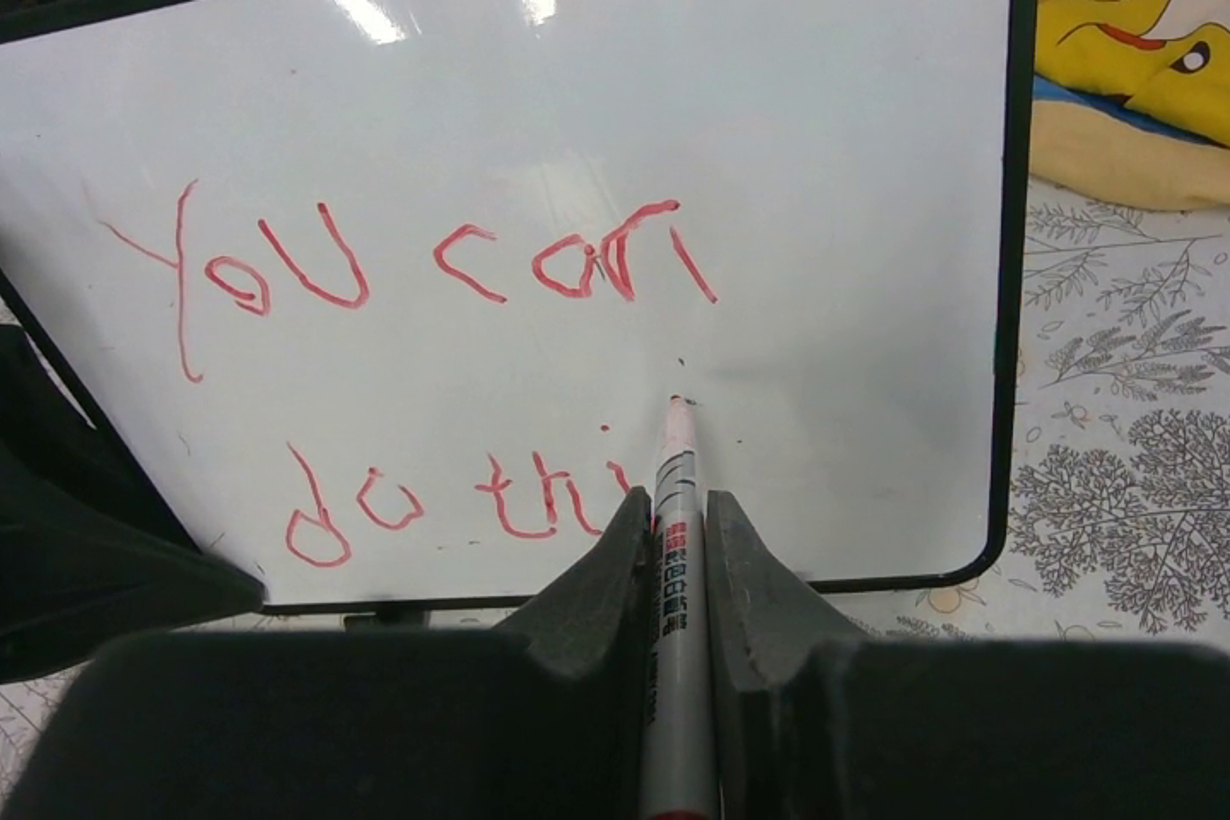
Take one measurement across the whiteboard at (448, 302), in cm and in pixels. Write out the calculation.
Real size ≈ 29.3 cm
Opposite edges: (24, 302), (998, 302)
Apparent size = 998 - 24 = 974 px
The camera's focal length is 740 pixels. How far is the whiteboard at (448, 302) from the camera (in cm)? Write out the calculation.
Depth = focal length * real size / apparent size = 740 * 29.3 / 974 = 22.3 cm
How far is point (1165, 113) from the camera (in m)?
0.318
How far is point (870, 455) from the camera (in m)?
0.230
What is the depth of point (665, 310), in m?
0.210
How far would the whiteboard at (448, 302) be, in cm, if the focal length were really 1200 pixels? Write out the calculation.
Depth = focal length * real size / apparent size = 1200 * 29.3 / 974 = 36.1 cm
